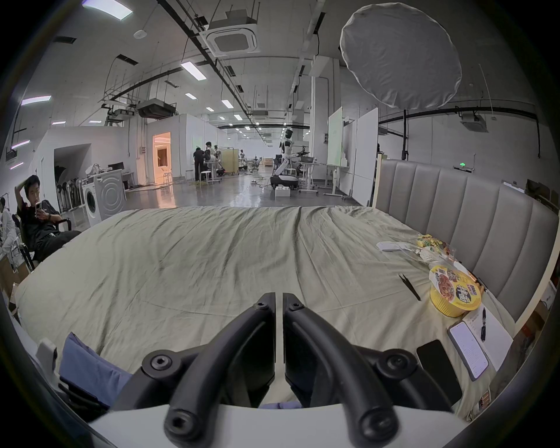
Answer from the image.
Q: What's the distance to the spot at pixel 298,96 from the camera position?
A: 575 centimetres.
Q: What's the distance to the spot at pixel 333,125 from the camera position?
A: 363 centimetres.
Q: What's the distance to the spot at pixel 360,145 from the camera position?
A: 269 centimetres.
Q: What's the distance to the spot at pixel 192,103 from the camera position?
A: 561 centimetres.
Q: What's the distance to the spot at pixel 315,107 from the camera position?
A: 487 centimetres.
